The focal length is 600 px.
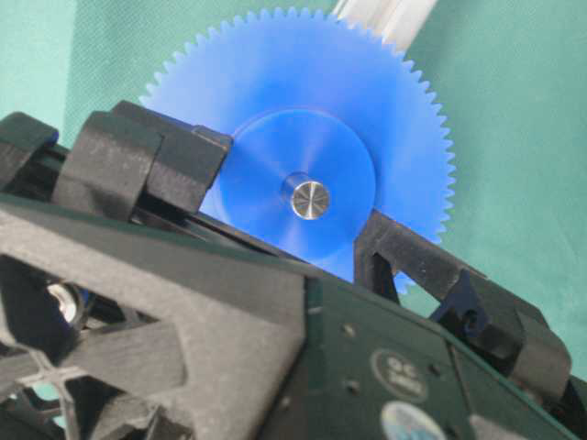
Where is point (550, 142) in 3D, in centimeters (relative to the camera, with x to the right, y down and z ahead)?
(10.3, -3.4, 23.6)

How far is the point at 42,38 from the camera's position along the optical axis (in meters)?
0.23

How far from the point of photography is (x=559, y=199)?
242 mm

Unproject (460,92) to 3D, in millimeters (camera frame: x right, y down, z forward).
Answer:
(67, -53, 233)

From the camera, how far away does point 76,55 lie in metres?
0.23

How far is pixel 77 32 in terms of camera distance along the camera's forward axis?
227 mm

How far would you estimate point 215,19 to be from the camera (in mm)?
224

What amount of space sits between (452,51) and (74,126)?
5.94 inches

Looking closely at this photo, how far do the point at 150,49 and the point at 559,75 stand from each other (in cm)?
15.8

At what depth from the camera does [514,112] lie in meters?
0.23

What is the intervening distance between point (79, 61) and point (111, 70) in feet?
0.04

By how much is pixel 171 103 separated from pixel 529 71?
14.2cm

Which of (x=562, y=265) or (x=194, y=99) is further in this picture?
(x=562, y=265)

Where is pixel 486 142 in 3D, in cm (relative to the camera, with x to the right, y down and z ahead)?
(7.9, -3.4, 23.8)

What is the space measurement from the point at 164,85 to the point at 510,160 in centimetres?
14.4

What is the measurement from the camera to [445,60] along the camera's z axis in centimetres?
23.0

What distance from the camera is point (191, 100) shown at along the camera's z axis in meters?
0.17

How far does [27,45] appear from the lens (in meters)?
0.23

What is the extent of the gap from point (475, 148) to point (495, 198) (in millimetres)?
23

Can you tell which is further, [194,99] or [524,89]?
[524,89]
